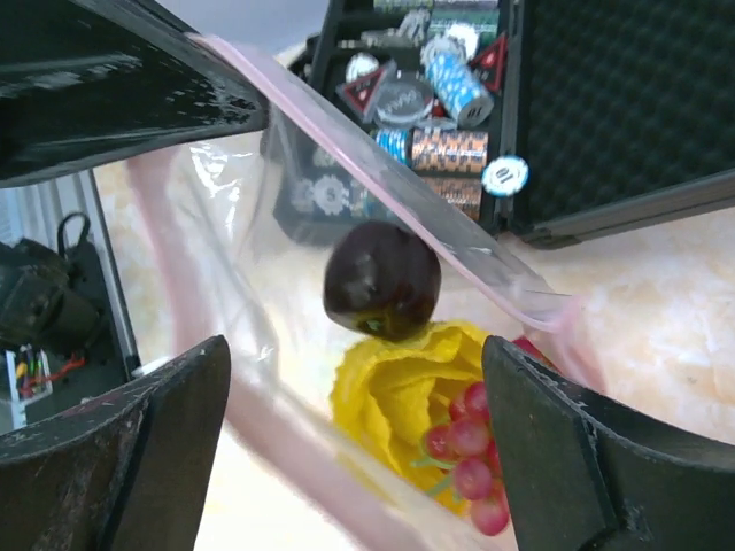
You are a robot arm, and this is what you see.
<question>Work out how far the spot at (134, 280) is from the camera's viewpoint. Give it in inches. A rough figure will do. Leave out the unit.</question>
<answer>21</answer>
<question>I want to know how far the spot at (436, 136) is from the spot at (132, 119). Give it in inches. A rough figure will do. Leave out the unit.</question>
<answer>14</answer>
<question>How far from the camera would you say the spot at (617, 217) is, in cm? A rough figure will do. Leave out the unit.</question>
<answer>36</answer>
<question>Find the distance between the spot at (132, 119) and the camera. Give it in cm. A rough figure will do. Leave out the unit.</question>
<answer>14</answer>
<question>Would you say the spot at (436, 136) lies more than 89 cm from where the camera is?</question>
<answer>no</answer>
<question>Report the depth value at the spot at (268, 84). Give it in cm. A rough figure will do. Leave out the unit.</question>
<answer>14</answer>
